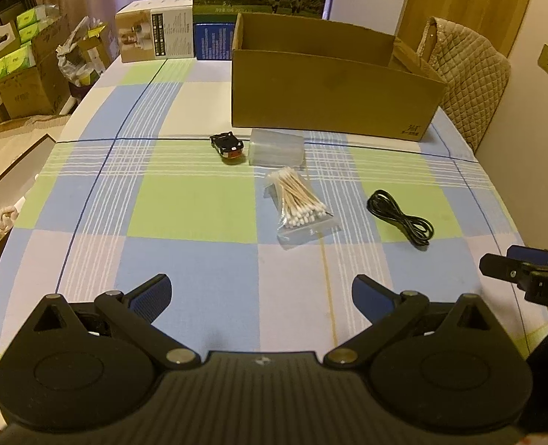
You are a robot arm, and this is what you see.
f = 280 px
<question>Of pixel x=418, y=342 and pixel x=110, y=155, is the latter farther from the camera?
[A] No [B] Yes</question>
<answer>B</answer>
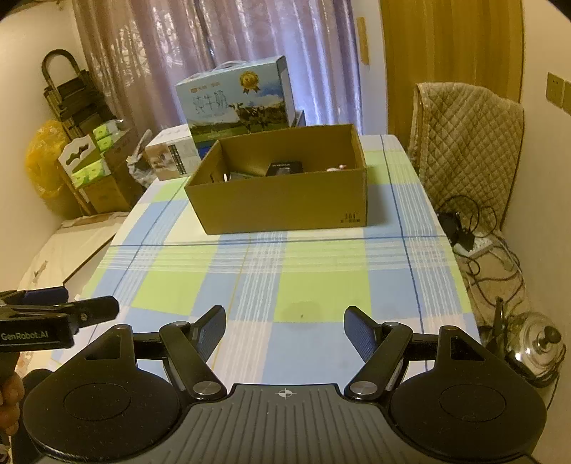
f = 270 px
<question>Of pixel x=94, y=132 and pixel x=153, y=277, is the latter farther from the camera?
[A] Yes [B] No</question>
<answer>B</answer>
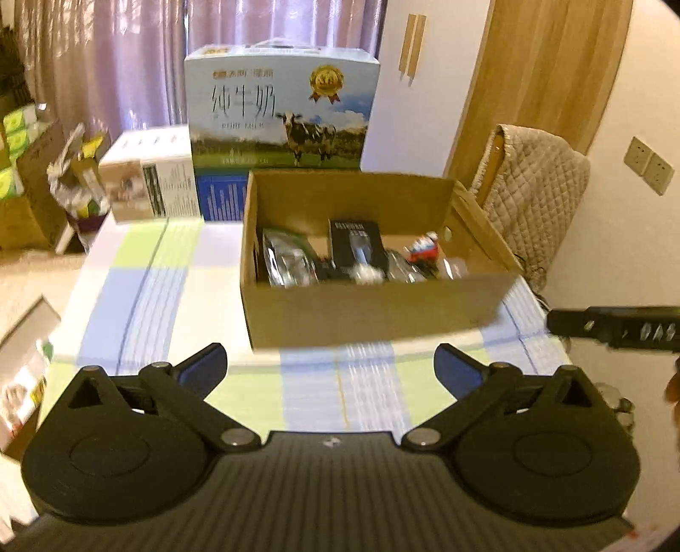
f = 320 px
<question>Of pixel x=416, y=109 and pixel x=181, y=446, is the latter farther from the camera?
[A] No [B] Yes</question>
<answer>A</answer>
